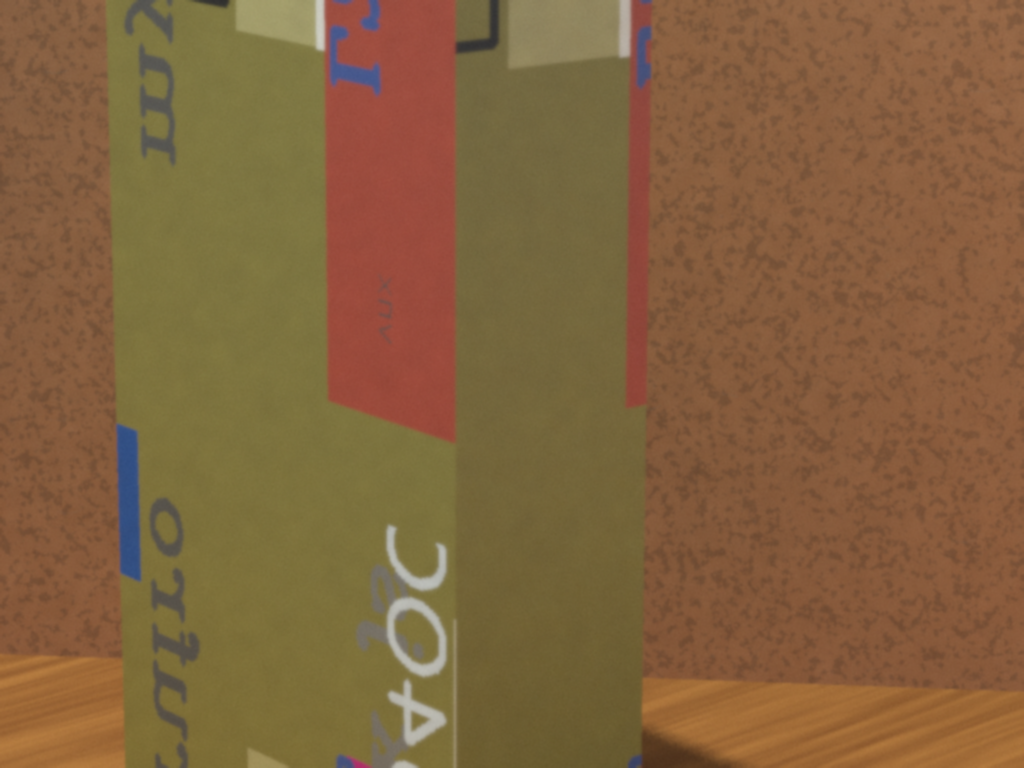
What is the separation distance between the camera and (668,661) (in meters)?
0.626

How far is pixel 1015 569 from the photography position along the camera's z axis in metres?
0.615

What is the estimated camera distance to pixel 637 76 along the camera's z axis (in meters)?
0.502

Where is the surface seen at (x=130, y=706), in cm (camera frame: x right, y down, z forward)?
(-6.3, 5.4, 57.5)

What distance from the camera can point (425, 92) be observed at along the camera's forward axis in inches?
19.15

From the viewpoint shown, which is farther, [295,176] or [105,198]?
[105,198]

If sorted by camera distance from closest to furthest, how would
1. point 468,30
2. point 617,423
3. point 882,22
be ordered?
point 468,30 → point 617,423 → point 882,22

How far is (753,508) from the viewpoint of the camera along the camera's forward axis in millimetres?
617

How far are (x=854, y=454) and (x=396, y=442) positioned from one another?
13.3 centimetres

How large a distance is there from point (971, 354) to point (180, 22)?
6.26 inches

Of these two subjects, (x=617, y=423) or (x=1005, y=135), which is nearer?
(x=617, y=423)

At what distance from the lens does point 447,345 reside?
49.1cm

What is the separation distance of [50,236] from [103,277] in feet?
0.039

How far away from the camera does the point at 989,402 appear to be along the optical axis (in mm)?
608

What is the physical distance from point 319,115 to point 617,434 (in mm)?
64

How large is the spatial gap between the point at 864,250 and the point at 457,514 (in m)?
0.135

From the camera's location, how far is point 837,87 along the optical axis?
1.960 ft

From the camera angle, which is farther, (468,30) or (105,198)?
(105,198)

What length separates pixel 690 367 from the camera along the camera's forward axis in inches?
24.10

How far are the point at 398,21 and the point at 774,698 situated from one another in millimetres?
178

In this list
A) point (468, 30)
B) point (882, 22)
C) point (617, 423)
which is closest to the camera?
point (468, 30)

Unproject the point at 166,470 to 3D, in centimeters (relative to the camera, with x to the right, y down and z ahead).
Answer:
(-5.5, 1.4, 55.5)

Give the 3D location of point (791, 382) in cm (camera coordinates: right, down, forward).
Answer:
(4.9, 0.0, 61.1)
